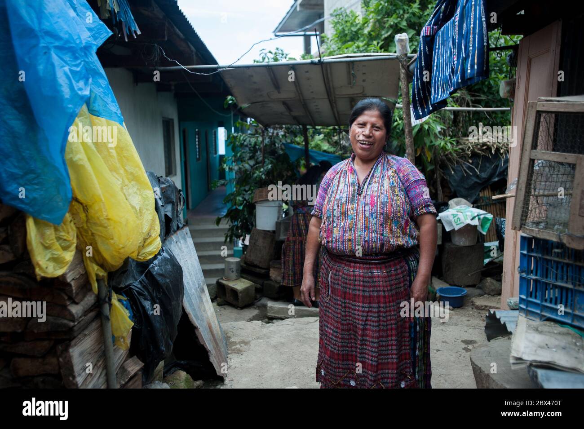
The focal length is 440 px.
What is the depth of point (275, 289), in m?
6.801
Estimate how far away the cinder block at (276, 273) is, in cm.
684.0
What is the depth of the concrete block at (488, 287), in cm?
635.9
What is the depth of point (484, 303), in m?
5.969
